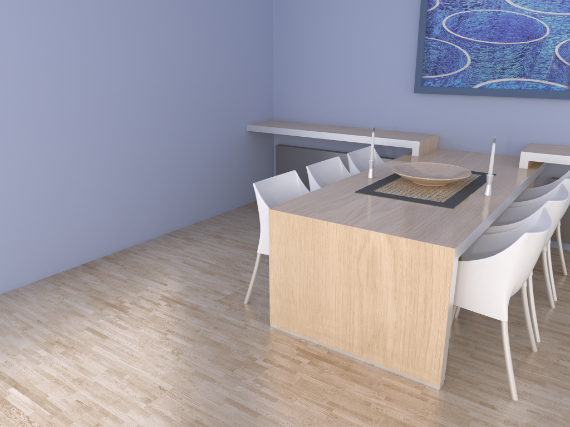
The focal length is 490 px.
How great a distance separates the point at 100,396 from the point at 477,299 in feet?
5.90

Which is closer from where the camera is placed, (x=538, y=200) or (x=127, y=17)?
(x=538, y=200)

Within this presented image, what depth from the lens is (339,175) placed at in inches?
145

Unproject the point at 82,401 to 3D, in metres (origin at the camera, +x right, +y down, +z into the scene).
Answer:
(-0.93, 0.86, 2.26)

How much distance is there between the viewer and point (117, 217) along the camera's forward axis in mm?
3932

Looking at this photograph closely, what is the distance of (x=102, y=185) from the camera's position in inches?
148

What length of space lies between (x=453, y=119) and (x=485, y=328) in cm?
207

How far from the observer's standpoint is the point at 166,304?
10.3 feet

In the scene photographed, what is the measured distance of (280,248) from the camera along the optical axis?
2686 mm

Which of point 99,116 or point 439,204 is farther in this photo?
point 99,116

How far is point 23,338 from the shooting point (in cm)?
276

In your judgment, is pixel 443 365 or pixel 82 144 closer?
pixel 443 365

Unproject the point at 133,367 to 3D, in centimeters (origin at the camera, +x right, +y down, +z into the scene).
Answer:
(-77, 78, 250)

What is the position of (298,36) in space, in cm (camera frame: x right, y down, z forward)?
(13, -178, 495)

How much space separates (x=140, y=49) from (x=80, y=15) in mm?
533

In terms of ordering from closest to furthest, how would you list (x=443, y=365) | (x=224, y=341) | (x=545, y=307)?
(x=443, y=365) < (x=224, y=341) < (x=545, y=307)

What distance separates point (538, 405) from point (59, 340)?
2.46 m

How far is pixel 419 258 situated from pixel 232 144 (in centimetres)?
305

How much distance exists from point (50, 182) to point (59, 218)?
28 cm

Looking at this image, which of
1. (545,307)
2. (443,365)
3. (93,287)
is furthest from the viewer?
(93,287)

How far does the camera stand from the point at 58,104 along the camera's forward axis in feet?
11.1

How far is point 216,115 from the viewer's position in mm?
4648

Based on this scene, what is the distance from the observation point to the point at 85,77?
3499mm
